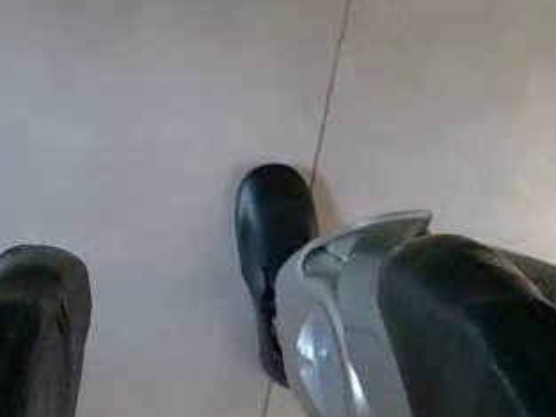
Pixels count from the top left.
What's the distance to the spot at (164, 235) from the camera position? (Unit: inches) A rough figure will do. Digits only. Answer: 25
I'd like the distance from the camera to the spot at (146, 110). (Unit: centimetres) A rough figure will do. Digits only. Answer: 61
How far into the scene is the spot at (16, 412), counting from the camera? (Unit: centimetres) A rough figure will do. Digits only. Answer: 6
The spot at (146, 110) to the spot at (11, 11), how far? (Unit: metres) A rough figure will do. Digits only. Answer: 0.14
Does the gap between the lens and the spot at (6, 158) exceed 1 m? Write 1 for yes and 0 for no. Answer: 0
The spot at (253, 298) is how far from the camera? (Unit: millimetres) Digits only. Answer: 633
